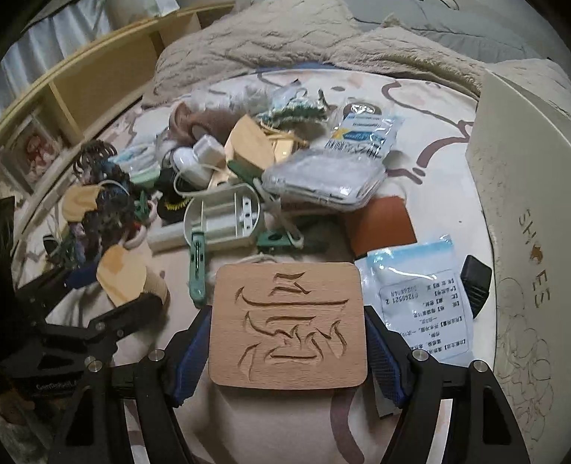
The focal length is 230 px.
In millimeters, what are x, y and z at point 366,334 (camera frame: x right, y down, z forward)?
(37, 47, 94)

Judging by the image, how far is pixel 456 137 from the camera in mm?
225

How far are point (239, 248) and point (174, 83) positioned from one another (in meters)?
0.523

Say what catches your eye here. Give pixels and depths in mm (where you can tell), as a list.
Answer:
- white shoe box (528,216)
- oval block (123,278): 138 mm
- square wooden block (286,321): 100 mm

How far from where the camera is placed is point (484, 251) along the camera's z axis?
0.432ft

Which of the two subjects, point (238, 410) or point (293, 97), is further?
point (293, 97)

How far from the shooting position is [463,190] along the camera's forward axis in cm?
17.2

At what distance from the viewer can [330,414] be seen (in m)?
0.095

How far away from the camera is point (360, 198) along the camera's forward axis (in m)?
0.126

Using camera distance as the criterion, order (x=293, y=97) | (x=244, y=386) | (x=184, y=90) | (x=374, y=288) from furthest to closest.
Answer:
1. (x=184, y=90)
2. (x=293, y=97)
3. (x=374, y=288)
4. (x=244, y=386)

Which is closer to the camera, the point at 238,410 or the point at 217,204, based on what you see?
the point at 238,410

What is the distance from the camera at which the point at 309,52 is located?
1.546 ft

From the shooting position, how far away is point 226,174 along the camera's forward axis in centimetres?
18.6

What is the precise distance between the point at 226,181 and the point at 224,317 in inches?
5.08

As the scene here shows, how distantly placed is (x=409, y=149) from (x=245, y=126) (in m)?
0.173

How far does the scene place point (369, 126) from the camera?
0.639ft

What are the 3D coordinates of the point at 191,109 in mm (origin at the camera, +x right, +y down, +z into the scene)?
(-161, -214, 333)

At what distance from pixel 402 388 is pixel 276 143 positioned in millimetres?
210
